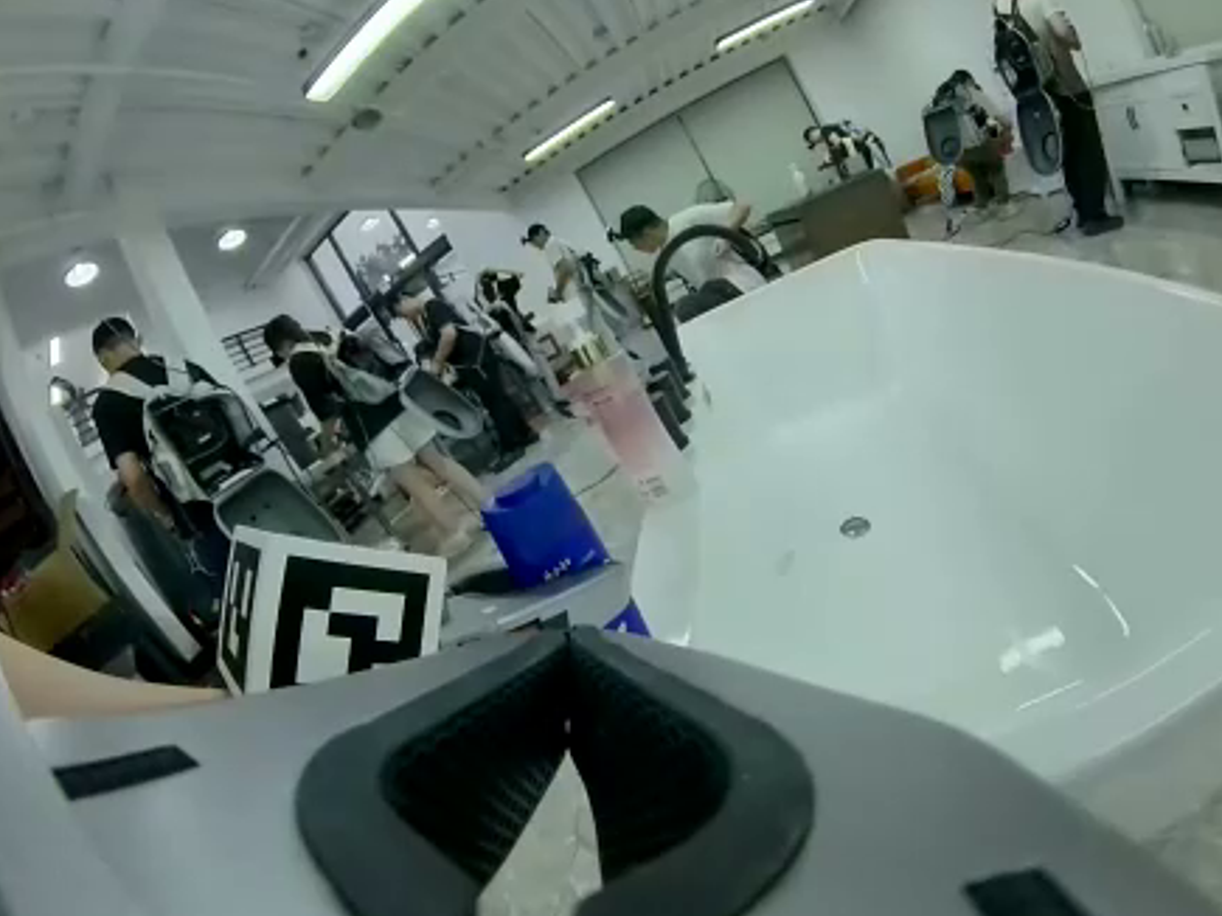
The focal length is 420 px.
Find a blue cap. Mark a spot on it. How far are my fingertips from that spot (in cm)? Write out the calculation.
Where the fingertips would meet: at (545, 618), depth ≈ 10.7 cm
Blue cap: at (546, 524), depth ≈ 22.8 cm
Ahead = object depth - fingertip depth = 22.8 - 10.7 = 12.1 cm
Right of the fingertips ≈ -0.7 cm
Down from the fingertips ≈ 0.5 cm
Straight-line distance = √(ahead² + right² + down²) = √(12.1² + (-0.7)² + 0.5²) = 12.1 cm
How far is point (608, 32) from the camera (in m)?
3.048
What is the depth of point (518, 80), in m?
3.200
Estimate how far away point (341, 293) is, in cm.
421.8
